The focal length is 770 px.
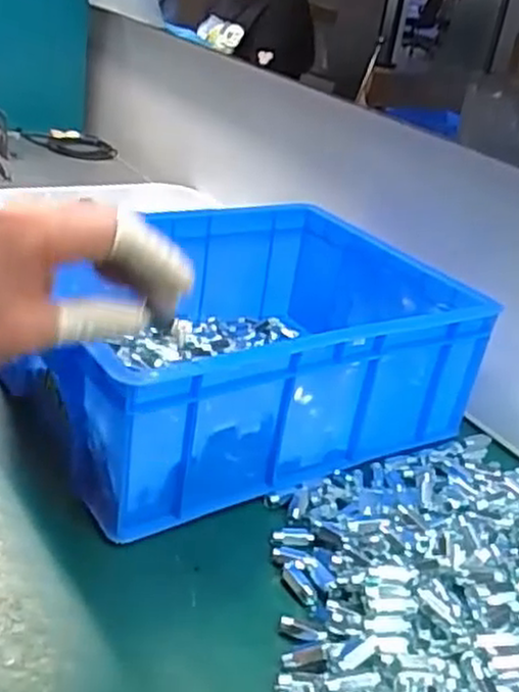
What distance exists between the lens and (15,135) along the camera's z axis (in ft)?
3.70

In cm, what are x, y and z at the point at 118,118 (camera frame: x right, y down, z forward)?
(-21.4, -34.5, 115.2)

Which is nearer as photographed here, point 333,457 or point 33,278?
point 33,278

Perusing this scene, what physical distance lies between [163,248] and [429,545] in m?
0.26

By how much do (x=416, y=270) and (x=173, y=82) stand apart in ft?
1.74

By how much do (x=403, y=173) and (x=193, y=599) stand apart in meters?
0.44

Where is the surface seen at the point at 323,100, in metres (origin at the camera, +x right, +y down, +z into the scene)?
(0.066, -0.253, 0.787)

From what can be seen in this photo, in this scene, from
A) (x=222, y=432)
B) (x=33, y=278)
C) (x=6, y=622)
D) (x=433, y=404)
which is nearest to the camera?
(x=33, y=278)

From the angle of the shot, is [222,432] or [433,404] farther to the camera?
[433,404]

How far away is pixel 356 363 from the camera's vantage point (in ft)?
1.80

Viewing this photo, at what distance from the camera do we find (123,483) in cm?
49.6

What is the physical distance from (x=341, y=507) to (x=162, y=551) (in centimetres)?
13.1

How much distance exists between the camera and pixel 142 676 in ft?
1.37

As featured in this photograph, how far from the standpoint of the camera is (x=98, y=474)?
0.51m

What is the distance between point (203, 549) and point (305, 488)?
0.300 ft

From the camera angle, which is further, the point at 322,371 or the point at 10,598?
the point at 322,371

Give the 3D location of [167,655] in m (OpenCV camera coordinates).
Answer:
(-0.052, 0.173, 0.432)

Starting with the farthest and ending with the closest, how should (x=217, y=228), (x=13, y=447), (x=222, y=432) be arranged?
(x=217, y=228) → (x=13, y=447) → (x=222, y=432)

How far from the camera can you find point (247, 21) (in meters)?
2.40

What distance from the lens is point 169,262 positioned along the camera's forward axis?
1.224 feet

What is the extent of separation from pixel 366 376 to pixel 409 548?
0.13 m

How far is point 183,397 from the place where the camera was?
0.47 metres

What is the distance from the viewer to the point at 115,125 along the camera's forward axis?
115.4 centimetres
